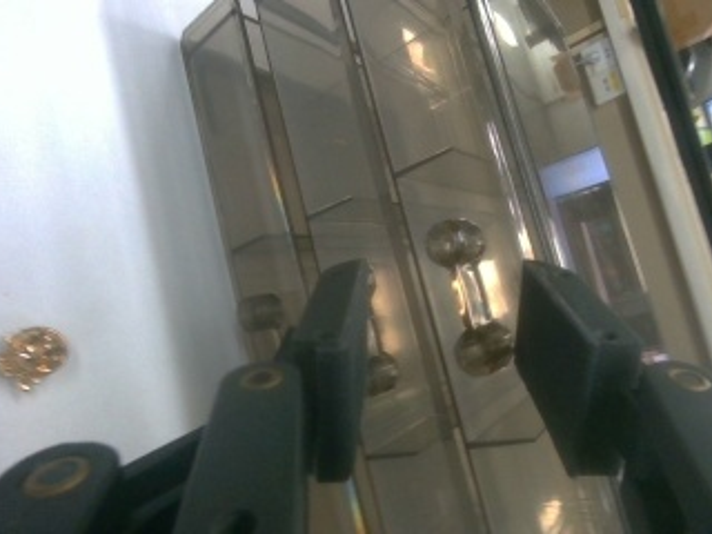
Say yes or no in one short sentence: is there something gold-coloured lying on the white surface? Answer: Yes, there is a small gold-coloured pile on the white surface.
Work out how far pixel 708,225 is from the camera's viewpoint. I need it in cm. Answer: About 75.7 centimetres.
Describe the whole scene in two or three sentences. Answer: A dark two-fingered gripper reaches toward a clear plastic organizer with several compartments and shiny, dumbbell-shaped handles. The organizer rests on a white surface, where a small pile of gold-coloured items lies off to the left. Part of a room is visible in the background at the upper right.
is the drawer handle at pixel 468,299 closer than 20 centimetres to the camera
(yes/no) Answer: Yes.
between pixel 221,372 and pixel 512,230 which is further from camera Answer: Pixel 221,372.
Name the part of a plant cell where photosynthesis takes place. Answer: The chloroplast
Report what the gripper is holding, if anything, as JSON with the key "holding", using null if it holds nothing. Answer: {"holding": null}
